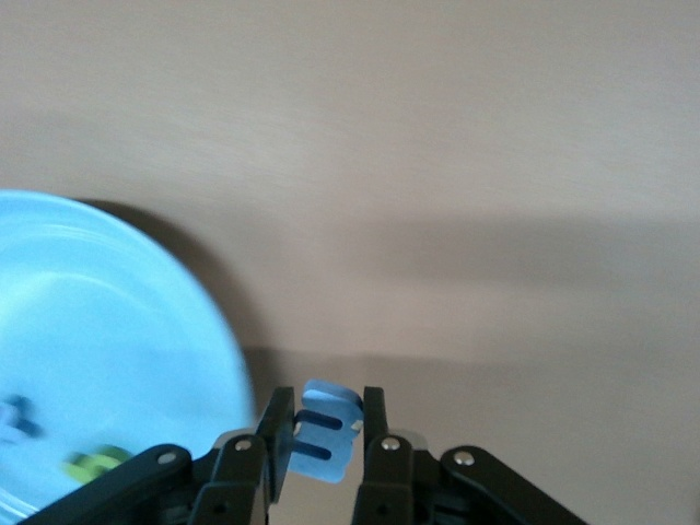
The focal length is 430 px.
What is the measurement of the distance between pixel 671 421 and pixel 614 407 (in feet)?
0.093

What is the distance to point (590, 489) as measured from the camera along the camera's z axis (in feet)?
0.700

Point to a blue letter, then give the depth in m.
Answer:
(325, 443), 0.154 m

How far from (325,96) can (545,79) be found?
0.096m

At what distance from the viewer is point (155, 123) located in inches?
7.71

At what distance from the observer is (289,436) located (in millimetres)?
148

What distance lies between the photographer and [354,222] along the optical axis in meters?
0.198

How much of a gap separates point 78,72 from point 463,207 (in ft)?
0.617

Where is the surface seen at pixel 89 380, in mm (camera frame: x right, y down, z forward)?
(-135, 58, 215)

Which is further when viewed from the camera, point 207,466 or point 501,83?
point 501,83

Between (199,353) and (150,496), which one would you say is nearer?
(150,496)

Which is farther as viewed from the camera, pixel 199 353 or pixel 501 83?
pixel 199 353

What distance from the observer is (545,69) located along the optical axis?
18.2 cm

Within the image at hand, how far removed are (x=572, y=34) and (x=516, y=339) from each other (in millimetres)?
137

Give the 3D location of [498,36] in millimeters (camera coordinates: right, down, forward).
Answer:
(62, -100, 181)

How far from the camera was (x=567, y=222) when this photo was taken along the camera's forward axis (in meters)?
0.192

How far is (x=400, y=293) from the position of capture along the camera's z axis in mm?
202

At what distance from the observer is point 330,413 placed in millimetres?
153
